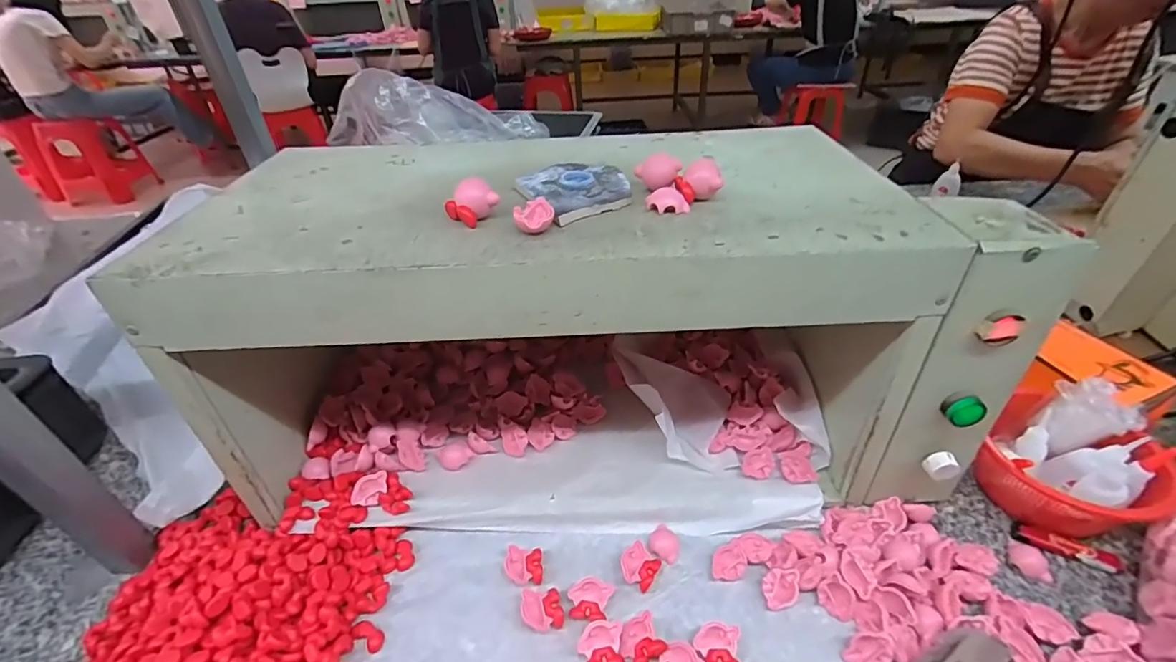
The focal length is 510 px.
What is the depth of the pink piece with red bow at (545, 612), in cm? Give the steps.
Endpoints: (520, 611), (564, 611)
Physical size ≈ 3.8 cm
Apparent size = 564 − 520 = 44 px
Depth = focal length × physical size ÷ apparent size = 510 × 3.8 ÷ 44 = 44.0 cm
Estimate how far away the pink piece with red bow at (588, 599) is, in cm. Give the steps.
Endpoints: (567, 593), (613, 593)
Physical size ≈ 4.0 cm
Apparent size = 613 − 567 = 46 px
Depth = focal length × physical size ÷ apparent size = 510 × 4.0 ÷ 46 = 44.3 cm
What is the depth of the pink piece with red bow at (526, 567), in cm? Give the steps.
Endpoints: (520, 547), (520, 585)
Physical size ≈ 3.5 cm
Apparent size = 585 − 547 = 38 px
Depth = focal length × physical size ÷ apparent size = 510 × 3.5 ÷ 38 = 47.0 cm
